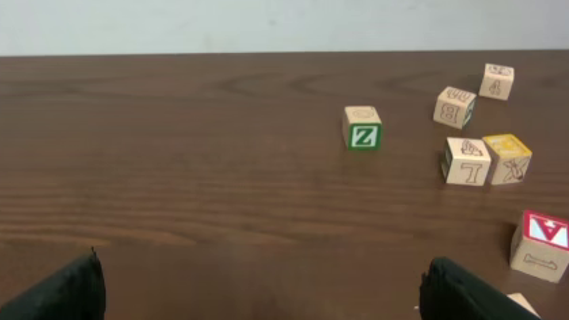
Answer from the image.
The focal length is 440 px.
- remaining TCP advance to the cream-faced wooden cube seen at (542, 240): 14.7 centimeters.
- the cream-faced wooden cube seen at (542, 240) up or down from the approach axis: Down.
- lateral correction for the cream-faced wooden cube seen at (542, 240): Right.
